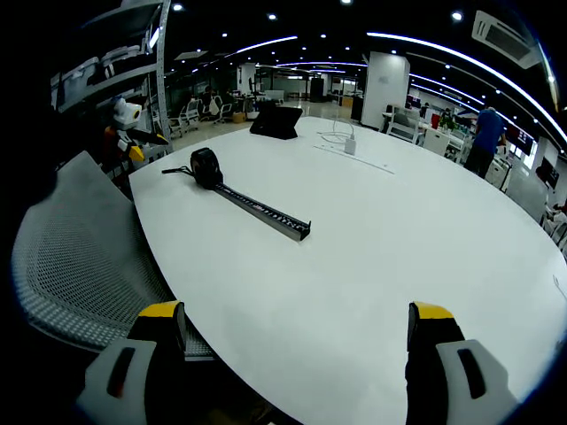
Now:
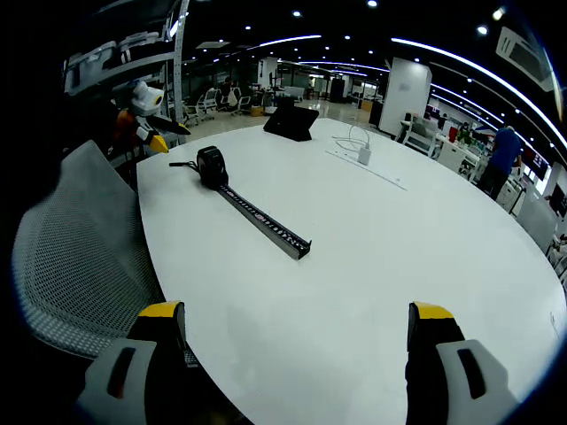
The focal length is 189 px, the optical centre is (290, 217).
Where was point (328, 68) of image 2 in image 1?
[306, 68]
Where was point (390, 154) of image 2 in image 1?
[376, 144]
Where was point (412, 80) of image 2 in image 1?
[390, 72]
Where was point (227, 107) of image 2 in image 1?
[209, 116]
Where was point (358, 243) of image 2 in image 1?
[354, 222]
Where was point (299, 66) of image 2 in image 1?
[277, 69]
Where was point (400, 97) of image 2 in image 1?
[380, 90]
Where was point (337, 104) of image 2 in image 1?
[318, 103]
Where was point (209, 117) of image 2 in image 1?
[192, 128]
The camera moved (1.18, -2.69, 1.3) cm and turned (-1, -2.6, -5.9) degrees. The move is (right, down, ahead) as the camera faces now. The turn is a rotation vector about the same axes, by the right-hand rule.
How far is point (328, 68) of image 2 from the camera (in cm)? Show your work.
Same point in image 1: (306, 68)
Lens distortion: too large to triangulate
Depth by eye ~ 504.5 cm
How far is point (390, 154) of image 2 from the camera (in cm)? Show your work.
Same point in image 1: (376, 144)
Lens distortion: too large to triangulate
Depth by eye ~ 69.2 cm
